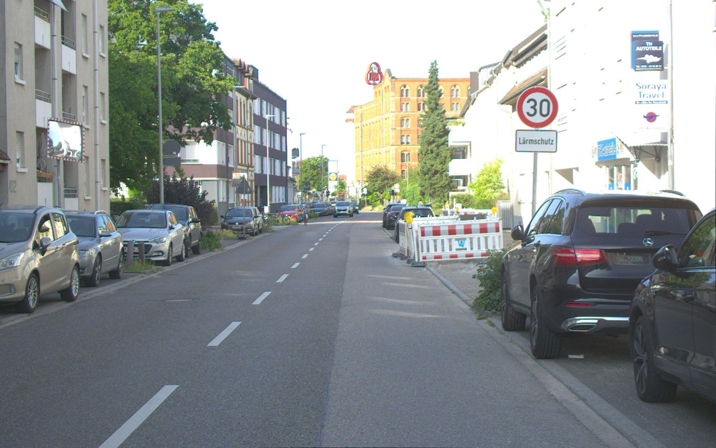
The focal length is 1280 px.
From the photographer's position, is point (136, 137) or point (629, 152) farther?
point (136, 137)

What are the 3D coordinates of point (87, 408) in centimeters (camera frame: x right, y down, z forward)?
(-203, 141, 965)

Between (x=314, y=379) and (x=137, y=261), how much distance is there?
63.8 ft

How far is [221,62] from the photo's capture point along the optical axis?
77.0 m

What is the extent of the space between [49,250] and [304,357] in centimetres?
774

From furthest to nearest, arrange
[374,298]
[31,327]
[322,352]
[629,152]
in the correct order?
1. [629,152]
2. [374,298]
3. [31,327]
4. [322,352]

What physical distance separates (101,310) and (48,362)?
20.2 feet

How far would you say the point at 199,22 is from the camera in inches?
3094

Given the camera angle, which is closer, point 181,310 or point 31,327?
point 31,327

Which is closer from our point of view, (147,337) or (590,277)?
(590,277)

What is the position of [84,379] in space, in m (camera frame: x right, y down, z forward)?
(-2.38, 1.39, 11.22)

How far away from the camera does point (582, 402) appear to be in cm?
994

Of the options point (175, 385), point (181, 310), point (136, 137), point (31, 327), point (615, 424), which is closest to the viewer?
point (615, 424)

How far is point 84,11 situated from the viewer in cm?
4851

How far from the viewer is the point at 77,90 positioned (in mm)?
48657

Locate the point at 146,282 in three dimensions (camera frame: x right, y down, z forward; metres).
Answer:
(-4.14, 1.24, 25.25)

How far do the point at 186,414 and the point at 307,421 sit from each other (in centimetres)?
92

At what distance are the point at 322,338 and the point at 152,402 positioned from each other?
4.68 m

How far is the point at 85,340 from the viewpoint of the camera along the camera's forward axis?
571 inches

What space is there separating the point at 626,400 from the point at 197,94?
222ft

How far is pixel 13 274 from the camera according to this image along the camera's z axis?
59.5 ft

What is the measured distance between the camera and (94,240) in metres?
24.7

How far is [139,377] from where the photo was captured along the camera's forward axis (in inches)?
442
